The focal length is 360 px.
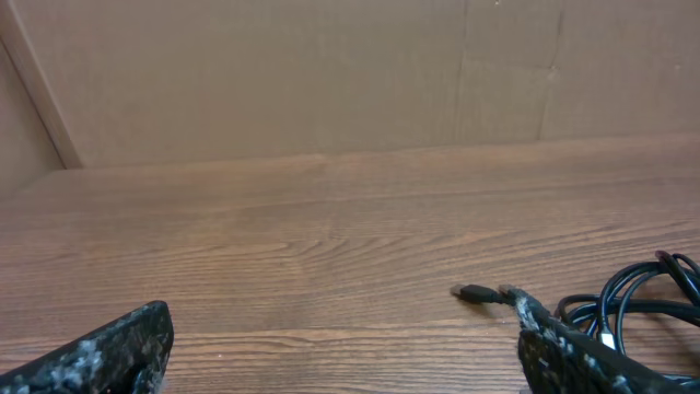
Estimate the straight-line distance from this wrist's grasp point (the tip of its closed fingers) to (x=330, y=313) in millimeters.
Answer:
229

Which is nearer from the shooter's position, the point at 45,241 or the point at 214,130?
the point at 45,241

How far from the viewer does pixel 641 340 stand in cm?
26.8

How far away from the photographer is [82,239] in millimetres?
443

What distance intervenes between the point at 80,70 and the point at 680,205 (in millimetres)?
861

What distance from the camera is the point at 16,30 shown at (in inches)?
21.03

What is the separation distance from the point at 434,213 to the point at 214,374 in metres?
0.291

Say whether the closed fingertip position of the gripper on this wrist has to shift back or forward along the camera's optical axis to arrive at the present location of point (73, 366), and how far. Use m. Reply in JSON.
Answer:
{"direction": "back", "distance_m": 0.033}

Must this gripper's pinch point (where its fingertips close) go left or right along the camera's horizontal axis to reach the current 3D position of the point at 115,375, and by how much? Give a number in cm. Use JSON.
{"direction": "left", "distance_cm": 4.9}

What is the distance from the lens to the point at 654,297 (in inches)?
11.82

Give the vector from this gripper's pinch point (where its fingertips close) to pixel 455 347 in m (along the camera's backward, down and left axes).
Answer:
(-0.180, 0.083, -0.082)

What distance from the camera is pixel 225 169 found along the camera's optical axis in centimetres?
59.8

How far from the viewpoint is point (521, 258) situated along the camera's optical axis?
1.171 feet

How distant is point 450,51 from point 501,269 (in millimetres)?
358

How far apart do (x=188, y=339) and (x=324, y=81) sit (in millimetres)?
419

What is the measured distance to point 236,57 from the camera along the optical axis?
1.809ft

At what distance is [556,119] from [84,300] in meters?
0.703

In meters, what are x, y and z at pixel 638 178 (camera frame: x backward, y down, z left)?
(-0.475, -0.025, -0.388)

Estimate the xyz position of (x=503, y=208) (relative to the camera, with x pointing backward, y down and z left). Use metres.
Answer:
(-0.438, 0.013, -0.188)

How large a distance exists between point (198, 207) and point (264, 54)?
0.254 meters

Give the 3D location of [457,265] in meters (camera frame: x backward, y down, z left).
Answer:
(-0.355, 0.068, -0.107)

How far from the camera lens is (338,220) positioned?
441mm

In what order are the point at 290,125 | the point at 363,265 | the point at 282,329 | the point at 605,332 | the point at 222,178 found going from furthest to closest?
the point at 290,125 > the point at 222,178 > the point at 363,265 > the point at 282,329 > the point at 605,332

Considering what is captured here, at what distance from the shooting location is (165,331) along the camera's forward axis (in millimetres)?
92

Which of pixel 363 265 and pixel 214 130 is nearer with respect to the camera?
pixel 363 265

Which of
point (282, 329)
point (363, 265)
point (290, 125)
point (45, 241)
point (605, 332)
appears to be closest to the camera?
point (605, 332)

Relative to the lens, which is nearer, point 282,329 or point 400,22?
point 282,329
